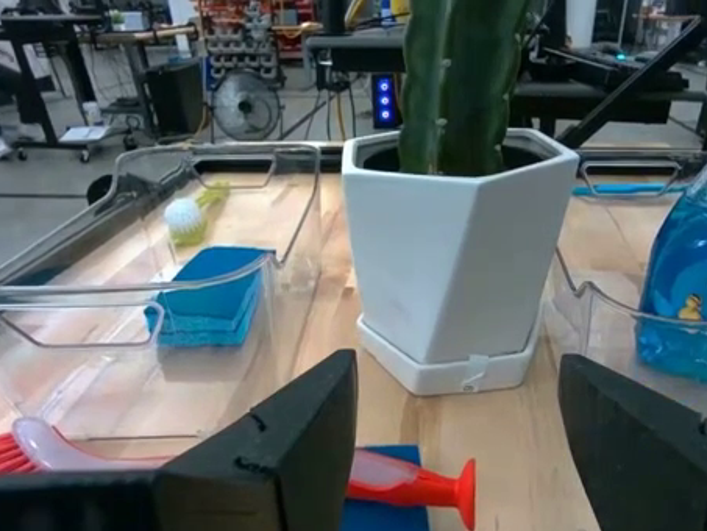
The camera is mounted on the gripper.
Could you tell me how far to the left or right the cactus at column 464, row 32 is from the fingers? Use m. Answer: Right: 0.011 m.
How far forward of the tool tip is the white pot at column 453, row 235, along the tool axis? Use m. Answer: 0.161 m.
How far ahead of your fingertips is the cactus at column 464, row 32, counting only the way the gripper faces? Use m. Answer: 0.170 m.
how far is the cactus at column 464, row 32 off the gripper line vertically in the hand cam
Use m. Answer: Up: 0.087 m.
